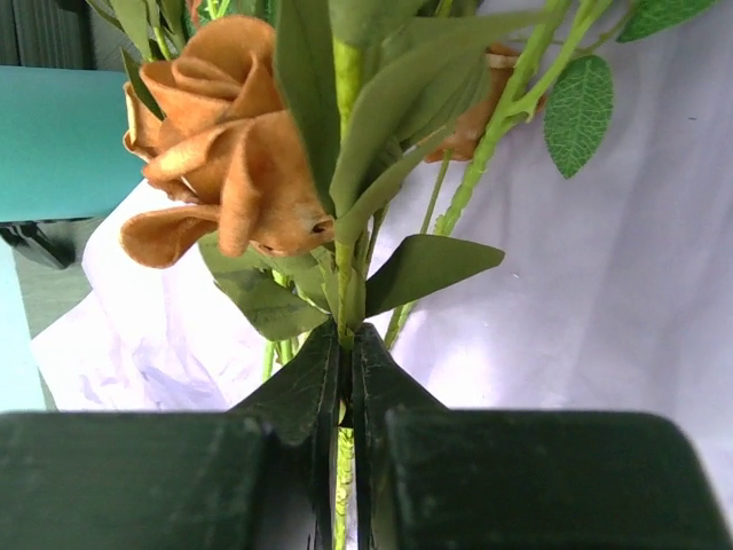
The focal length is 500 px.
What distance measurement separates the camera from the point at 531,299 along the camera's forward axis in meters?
0.175

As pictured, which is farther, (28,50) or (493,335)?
(28,50)

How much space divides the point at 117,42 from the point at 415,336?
0.322 meters

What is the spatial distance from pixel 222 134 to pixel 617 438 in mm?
80

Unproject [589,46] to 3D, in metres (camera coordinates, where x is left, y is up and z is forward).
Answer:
(-0.065, 0.067, 0.145)

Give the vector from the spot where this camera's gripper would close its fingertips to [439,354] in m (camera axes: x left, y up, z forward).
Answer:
(-0.036, -0.015, 0.056)

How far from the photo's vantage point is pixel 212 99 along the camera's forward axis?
9.3 centimetres

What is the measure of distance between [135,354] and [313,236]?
12.58 inches

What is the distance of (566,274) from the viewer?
0.164m

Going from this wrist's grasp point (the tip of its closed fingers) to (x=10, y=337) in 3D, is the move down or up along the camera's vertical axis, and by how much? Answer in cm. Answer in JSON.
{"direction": "down", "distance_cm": 7.3}

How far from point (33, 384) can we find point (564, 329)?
801 mm

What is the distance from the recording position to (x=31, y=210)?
30.7cm

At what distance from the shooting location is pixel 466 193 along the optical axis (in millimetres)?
178

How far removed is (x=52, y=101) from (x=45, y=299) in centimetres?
37.7

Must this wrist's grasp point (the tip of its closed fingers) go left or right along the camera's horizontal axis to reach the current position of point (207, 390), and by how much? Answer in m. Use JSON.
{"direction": "left", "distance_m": 0.103}

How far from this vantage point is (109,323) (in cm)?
42.4

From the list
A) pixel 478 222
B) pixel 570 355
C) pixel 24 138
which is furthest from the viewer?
pixel 24 138

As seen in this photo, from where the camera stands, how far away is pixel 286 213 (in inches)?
3.82

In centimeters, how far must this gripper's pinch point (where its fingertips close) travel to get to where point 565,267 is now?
7.6

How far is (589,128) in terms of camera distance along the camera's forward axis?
0.148 metres

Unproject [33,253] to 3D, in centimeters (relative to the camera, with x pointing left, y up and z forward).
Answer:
(35.8, 2.3, 52.1)

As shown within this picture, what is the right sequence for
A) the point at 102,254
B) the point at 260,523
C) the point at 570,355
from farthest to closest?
the point at 102,254
the point at 570,355
the point at 260,523

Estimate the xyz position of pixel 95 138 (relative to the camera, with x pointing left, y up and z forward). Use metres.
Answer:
(0.168, 0.085, 0.302)

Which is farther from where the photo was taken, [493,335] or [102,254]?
[102,254]

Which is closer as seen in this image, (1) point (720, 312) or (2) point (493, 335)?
(1) point (720, 312)

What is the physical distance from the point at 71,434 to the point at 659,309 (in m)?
0.147

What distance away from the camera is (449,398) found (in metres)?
0.203
